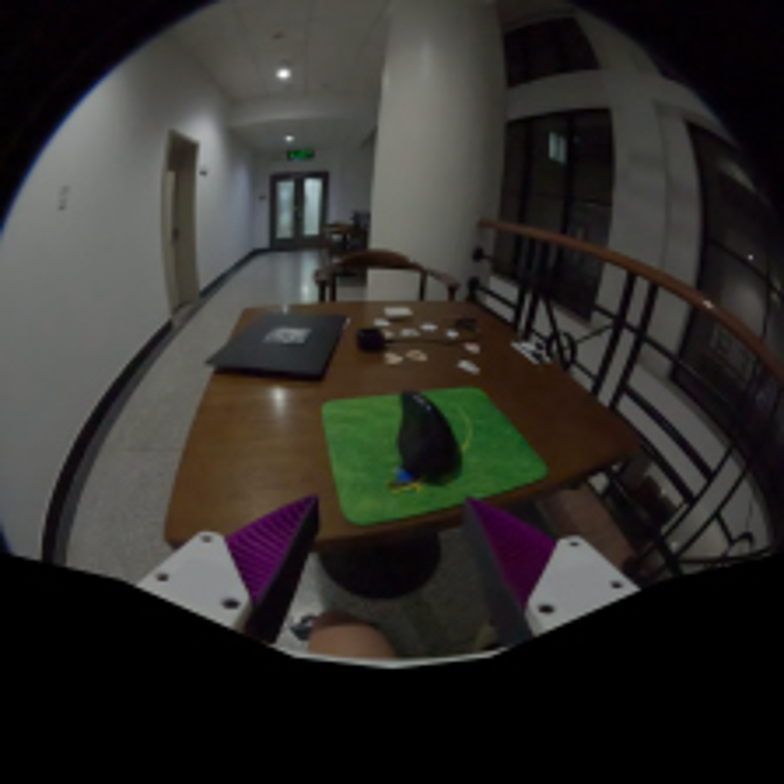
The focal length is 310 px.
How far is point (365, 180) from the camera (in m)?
5.699
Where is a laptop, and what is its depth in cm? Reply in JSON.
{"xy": [274, 344], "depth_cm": 55.9}
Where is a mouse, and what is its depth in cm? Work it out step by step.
Location: (428, 446)
Edges: (430, 400), (430, 477)
Apparent size = 477 - 400 = 77 px
Physical size ~ 8.3 cm
Distance = focal length * physical size / apparent size = 310 * 8.3 / 77 = 33.4 cm
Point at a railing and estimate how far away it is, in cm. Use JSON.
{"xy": [635, 358], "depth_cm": 75.2}
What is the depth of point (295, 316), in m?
0.711
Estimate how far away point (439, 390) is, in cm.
48.8
